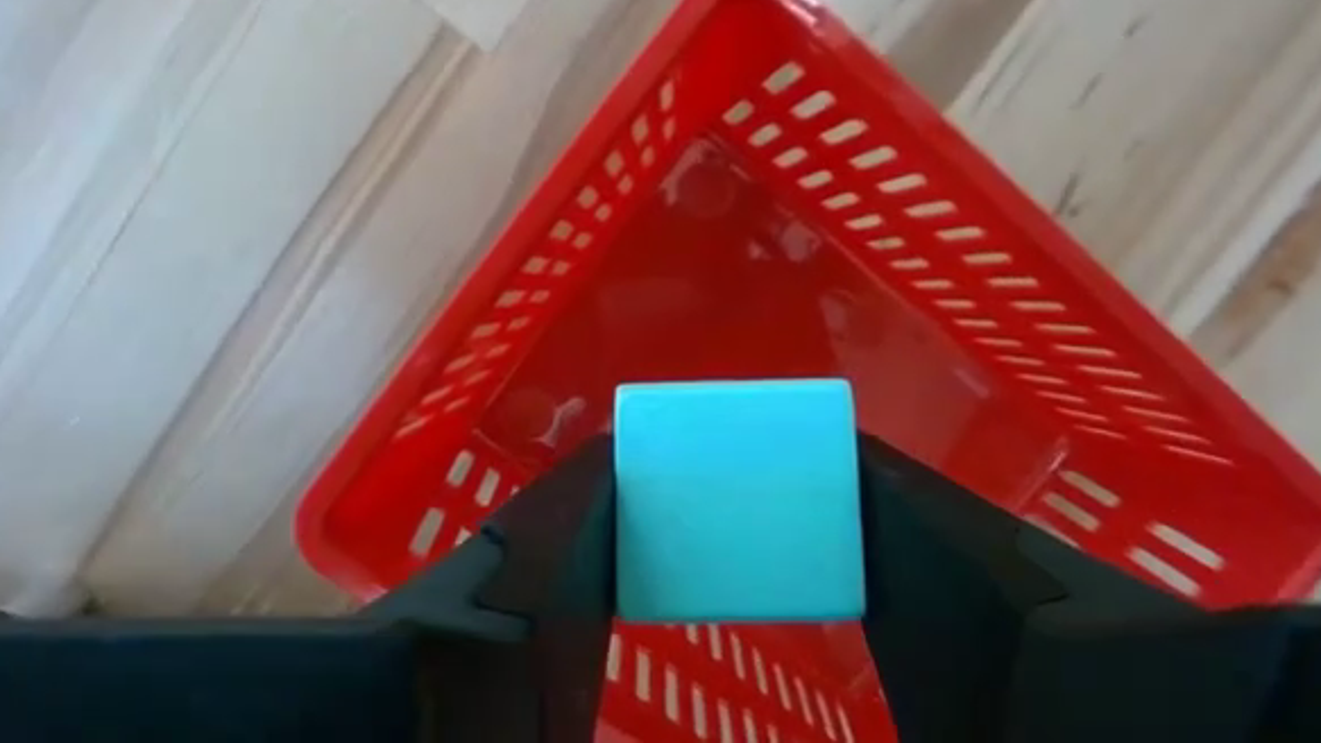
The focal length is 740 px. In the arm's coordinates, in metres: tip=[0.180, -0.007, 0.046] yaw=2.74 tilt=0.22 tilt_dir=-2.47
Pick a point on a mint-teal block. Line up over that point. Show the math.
Mint-teal block: at (739, 528)
Spot straight below the gripper: (735, 470)
Gap right in the picture ≈ -0.004 m
Gap up in the picture ≈ 0.000 m
Picture right, in the arm's axes = (cos(yaw), sin(yaw)) = (cos(2.74), sin(2.74)) = (-0.920, 0.391)
Picture up, in the arm's axes = (-sin(yaw), cos(yaw)) = (-0.391, -0.920)
Move = gap right × picture right + gap up × picture up = -0.004 × (-0.920, 0.391) + 0.000 × (-0.391, -0.920) = (0.004, -0.002) m
Target = tip + move = (0.180, -0.007) + (0.004, -0.002) = (0.184, -0.009) m
Distance to move = √(0.004² + (-0.002)²) = 0.004 m
Already lined up (within 0.02 m)? 0.004 < 0.02, so yes
